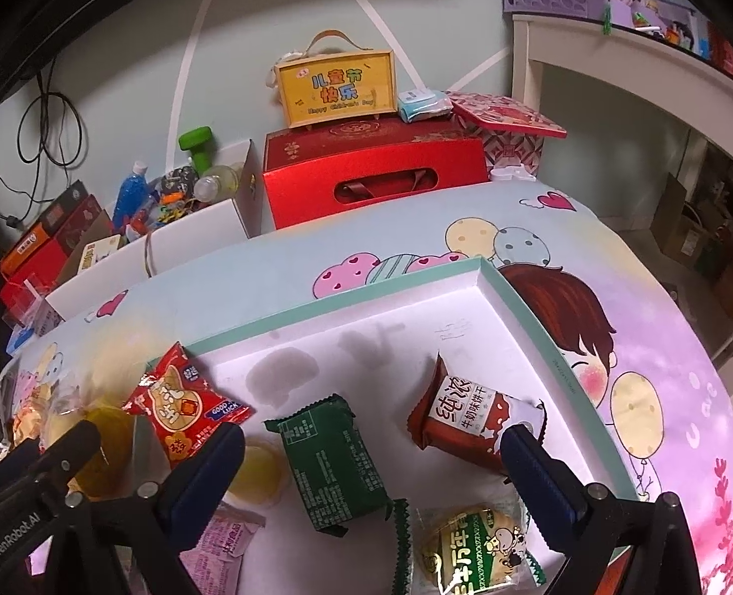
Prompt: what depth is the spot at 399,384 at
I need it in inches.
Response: 7.7 inches

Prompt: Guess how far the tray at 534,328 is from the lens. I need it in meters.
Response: 0.185 meters

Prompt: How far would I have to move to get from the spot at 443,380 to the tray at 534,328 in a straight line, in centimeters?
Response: 7.7 centimeters

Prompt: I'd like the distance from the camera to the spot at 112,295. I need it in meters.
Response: 0.357 meters

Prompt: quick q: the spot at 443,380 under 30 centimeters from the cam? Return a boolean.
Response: true

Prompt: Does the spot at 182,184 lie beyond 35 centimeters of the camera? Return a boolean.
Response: true

